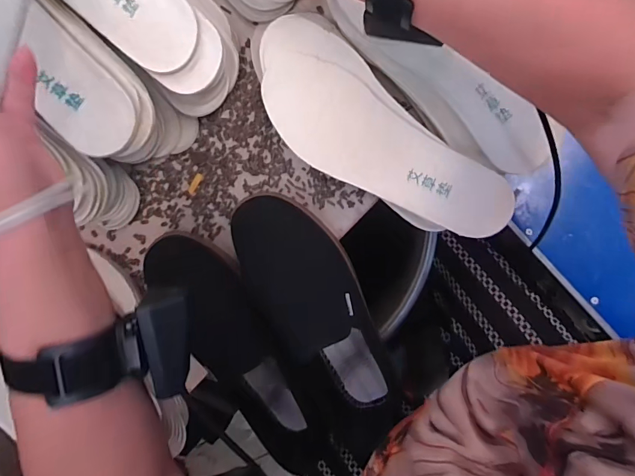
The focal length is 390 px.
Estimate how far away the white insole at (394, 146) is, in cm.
36.8
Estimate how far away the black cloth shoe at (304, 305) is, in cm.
41.0
